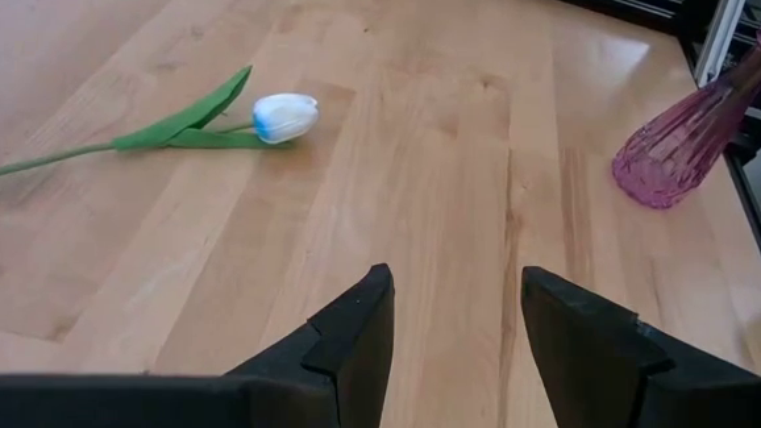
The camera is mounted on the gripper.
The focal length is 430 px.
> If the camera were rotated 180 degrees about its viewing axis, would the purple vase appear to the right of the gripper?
no
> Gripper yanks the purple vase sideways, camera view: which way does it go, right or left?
left
